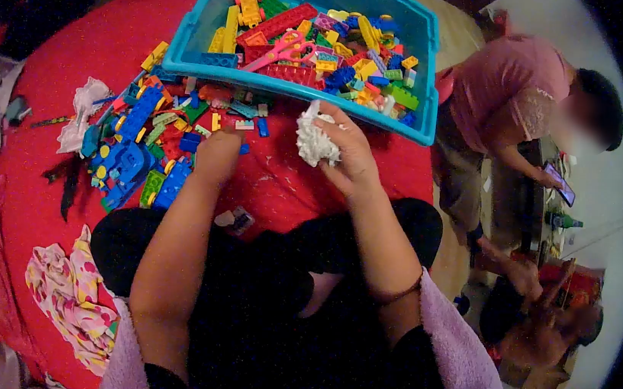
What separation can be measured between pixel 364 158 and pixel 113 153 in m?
0.406

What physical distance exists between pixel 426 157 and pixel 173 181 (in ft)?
1.718

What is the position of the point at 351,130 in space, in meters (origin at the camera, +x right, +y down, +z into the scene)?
(0.049, -0.077, 0.277)

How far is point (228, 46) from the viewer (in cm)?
33.6

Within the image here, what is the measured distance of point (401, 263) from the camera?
304 mm

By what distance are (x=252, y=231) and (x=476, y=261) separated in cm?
153.7

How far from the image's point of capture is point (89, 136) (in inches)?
11.39

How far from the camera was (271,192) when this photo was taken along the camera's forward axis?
0.418 metres

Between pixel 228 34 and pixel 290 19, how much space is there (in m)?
0.113

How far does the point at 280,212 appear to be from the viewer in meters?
0.431

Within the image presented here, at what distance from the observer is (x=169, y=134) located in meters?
0.344

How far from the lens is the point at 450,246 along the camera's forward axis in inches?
51.93

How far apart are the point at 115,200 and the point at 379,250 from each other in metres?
0.449

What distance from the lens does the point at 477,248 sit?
1258mm

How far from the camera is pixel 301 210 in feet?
1.434

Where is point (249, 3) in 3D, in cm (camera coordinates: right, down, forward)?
(-11.1, -39.3, 34.9)

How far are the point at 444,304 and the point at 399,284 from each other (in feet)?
0.251

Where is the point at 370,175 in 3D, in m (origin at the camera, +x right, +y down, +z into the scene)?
(0.072, -0.023, 0.280)
